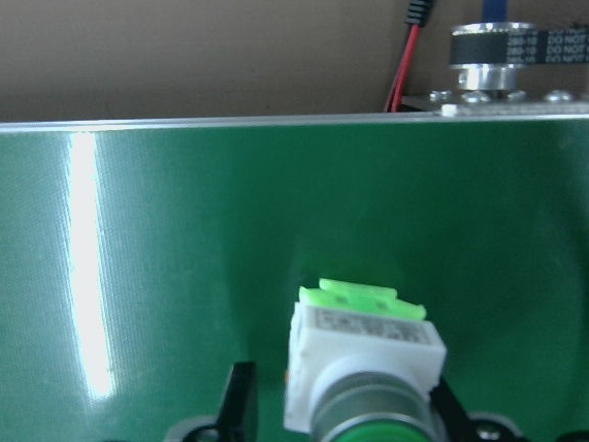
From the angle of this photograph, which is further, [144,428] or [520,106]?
[144,428]

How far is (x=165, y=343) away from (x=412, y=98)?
13.2cm

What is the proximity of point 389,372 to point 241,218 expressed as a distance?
0.061 m

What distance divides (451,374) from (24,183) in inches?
5.83

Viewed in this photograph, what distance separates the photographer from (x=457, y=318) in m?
0.156

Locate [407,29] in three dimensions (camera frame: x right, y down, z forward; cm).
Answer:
(4.7, -7.9, 19.4)

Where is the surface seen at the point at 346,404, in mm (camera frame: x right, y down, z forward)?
(12, 43, 113)

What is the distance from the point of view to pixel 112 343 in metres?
0.156

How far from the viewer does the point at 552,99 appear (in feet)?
0.466

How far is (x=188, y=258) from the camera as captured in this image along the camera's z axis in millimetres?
148

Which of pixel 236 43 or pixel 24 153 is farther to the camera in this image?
pixel 236 43

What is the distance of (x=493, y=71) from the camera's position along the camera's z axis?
6.09 inches

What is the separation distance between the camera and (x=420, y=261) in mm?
150

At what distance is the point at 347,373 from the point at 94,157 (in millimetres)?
93

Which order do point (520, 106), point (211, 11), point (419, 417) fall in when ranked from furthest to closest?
point (211, 11) → point (520, 106) → point (419, 417)

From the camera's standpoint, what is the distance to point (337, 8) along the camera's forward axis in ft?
0.630

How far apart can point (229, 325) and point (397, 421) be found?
65 millimetres

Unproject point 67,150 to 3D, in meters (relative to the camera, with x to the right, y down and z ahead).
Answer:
(-0.066, -0.020, 0.138)

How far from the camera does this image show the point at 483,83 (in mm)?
157

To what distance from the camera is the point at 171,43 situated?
19.5 centimetres

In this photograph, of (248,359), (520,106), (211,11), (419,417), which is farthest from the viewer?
(211,11)

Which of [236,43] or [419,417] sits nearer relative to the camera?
[419,417]

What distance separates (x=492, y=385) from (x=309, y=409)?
0.072 metres
